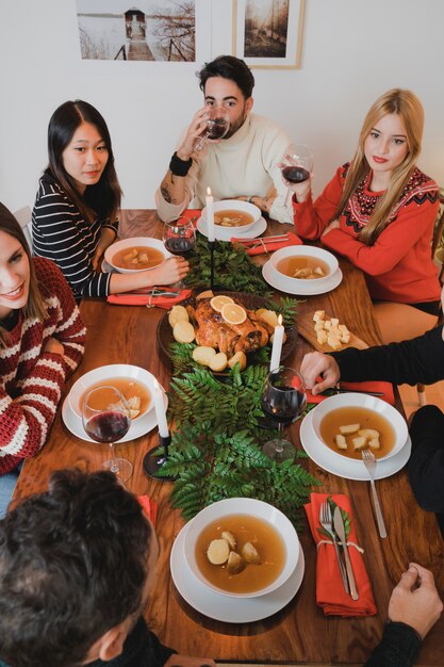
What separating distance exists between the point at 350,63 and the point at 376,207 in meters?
1.56

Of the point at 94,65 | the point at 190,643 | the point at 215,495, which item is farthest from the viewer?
the point at 94,65

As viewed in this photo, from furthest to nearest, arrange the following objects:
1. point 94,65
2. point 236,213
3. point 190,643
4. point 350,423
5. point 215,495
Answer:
point 94,65, point 236,213, point 350,423, point 215,495, point 190,643

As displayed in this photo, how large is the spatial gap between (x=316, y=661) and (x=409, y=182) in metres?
1.69

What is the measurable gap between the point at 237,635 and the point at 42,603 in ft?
1.31

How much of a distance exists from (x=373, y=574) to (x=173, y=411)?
591mm

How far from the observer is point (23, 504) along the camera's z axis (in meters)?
0.76

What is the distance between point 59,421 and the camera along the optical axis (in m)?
1.33

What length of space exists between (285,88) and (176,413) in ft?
8.63

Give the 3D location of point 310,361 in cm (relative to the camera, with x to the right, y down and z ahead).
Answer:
(24, 8, 142)

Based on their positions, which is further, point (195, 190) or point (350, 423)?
point (195, 190)

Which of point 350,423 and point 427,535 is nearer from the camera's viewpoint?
point 427,535

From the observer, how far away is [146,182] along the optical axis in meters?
3.66

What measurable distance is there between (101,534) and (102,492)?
6cm

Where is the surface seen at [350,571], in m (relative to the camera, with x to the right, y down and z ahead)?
(0.25, 0.46, 1.00)

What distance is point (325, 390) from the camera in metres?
1.43

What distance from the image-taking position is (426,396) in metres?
2.71

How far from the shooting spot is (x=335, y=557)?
1.03 meters

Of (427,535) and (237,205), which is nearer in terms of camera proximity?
(427,535)

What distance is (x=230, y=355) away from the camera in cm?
142

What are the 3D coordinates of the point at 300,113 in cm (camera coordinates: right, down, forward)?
(50, -141, 333)

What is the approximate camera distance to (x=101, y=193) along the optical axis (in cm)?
221

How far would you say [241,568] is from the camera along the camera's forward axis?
1000 mm
